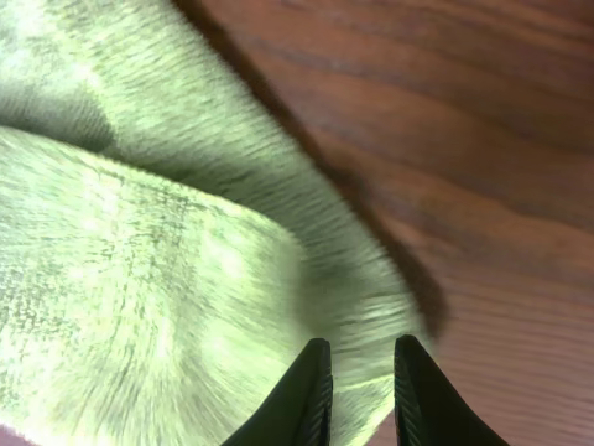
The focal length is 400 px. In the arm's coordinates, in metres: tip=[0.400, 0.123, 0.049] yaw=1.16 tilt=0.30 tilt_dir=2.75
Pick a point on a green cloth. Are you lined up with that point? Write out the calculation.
Green cloth: pixel (160, 271)
Going straight down, the gripper lands at: (357, 300)
Error right in the picture: about -0.072 m
Error up in the picture: about 0.009 m
Picture right, in the arm's axes = (cos(yaw), sin(yaw)) = (cos(1.16), sin(1.16)) = (0.399, 0.917)
Picture up, in the arm's axes = (-sin(yaw), cos(yaw)) = (-0.917, 0.399)
Move = error right * picture right + error up * picture up = -0.072 * (0.399, 0.917) + 0.009 * (-0.917, 0.399) = (-0.037, -0.062) m
New position = tip + move = (0.400, 0.123) + (-0.037, -0.062) = (0.363, 0.061) m
Distance to move = sqrt((-0.037)^2 + (-0.062)^2) = 0.072 m
Lined up (within 0.02 m)? 0.072 >= 0.02, so no
